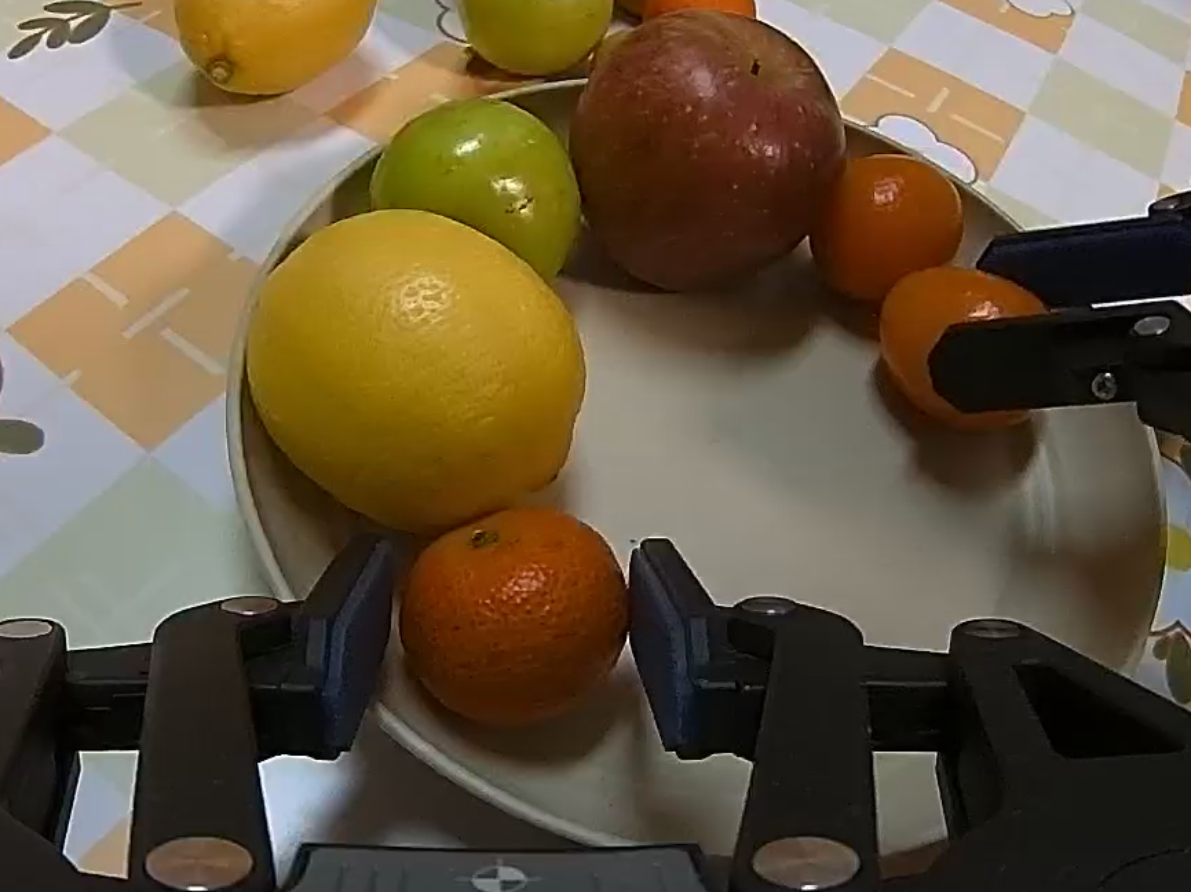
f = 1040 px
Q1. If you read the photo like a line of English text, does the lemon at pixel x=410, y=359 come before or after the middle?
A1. before

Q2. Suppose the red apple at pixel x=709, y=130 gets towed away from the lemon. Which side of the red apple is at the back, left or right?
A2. left

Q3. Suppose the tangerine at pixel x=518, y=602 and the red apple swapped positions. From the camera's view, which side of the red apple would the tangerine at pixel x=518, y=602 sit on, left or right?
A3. right

